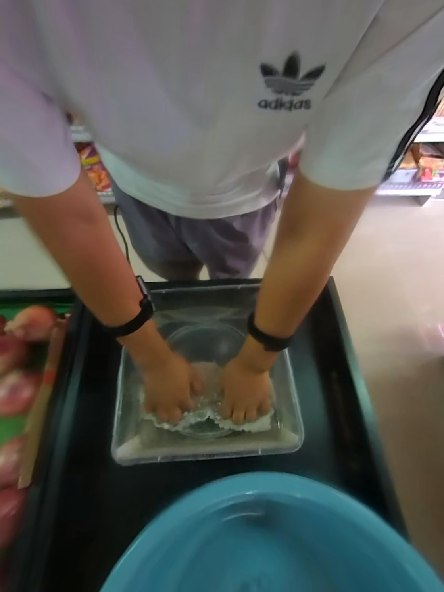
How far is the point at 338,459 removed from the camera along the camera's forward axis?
1.649 ft

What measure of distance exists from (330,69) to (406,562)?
540 mm

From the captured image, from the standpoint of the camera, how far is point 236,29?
18.7 centimetres

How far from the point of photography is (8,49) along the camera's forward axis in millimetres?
173

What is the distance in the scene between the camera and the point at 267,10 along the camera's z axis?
0.17 meters

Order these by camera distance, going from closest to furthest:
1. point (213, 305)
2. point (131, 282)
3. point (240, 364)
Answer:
point (131, 282), point (240, 364), point (213, 305)

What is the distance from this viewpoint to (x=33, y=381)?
0.50 metres

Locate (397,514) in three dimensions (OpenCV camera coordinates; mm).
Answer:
(274, 343, 404)

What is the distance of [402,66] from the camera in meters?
0.18

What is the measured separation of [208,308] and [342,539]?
443mm

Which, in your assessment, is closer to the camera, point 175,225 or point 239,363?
point 239,363

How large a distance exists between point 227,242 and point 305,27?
0.39 m

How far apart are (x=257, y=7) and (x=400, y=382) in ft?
6.06

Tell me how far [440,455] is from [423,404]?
9.55 inches

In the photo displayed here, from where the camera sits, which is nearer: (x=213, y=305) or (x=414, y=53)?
(x=414, y=53)

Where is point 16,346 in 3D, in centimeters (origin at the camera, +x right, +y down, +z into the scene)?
(-44.5, 10.9, 53.9)

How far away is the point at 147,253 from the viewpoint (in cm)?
64.5

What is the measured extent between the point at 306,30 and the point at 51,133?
0.21 metres

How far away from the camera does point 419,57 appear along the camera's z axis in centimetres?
17.3

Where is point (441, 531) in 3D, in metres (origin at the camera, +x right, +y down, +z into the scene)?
(0.929, 1.002, 1.099)

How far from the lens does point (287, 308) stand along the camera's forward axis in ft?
1.05

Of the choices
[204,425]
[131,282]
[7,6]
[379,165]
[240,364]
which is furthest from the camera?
[204,425]
